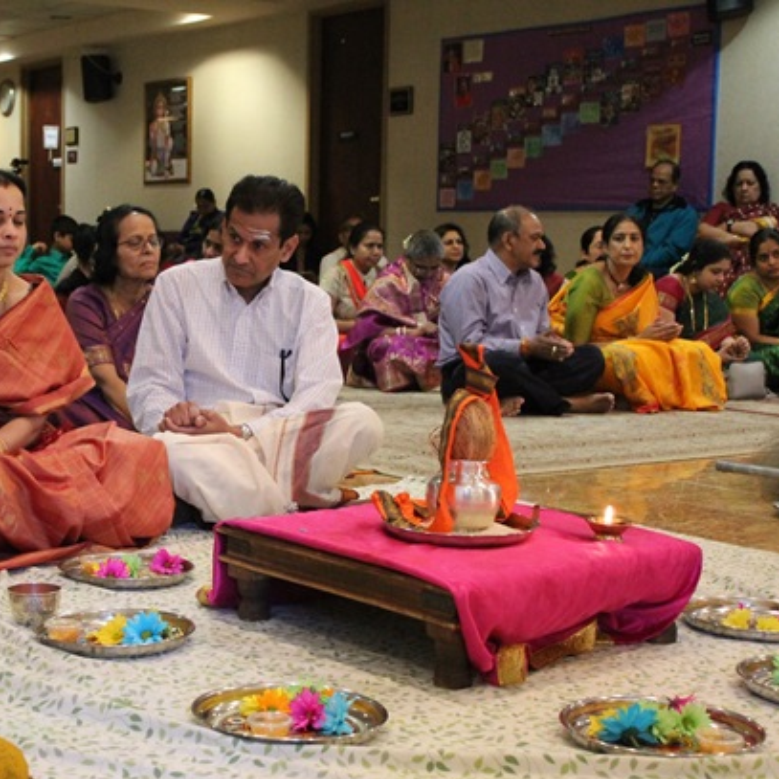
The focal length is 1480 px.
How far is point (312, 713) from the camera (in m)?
2.34
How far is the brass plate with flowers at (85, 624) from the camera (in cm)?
282.4
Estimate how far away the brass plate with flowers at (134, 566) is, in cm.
338.1
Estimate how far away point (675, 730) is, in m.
2.26
